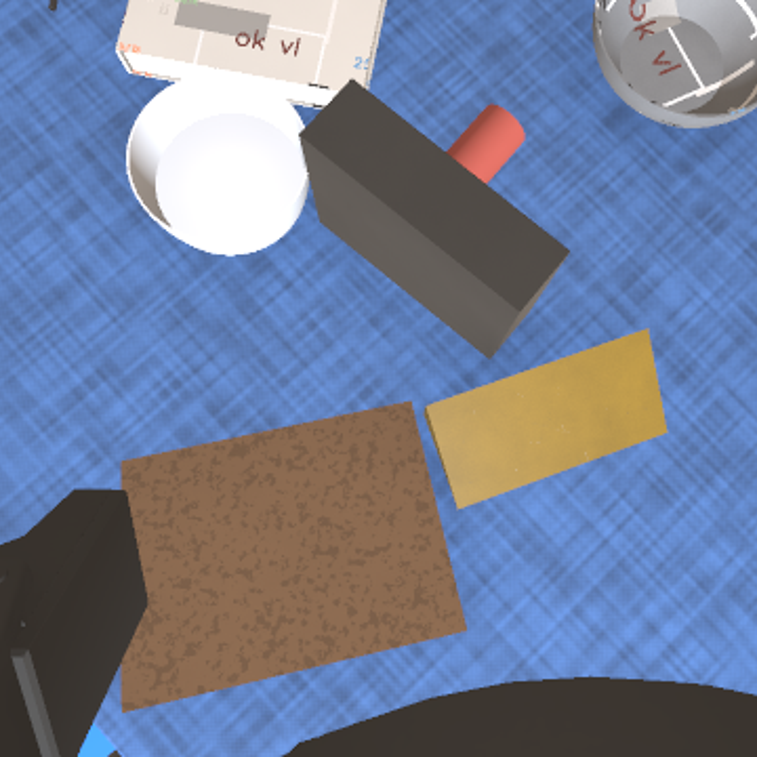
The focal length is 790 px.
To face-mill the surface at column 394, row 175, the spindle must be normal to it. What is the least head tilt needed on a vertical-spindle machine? approx. 0°
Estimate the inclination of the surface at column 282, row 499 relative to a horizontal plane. approx. 24°
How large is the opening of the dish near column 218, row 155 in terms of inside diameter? approx. 8.3 centimetres
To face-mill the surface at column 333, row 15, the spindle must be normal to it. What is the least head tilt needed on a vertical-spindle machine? approx. 0°
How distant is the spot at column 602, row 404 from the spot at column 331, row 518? approx. 13.9 centimetres
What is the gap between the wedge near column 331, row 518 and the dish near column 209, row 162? approx. 8.8 centimetres
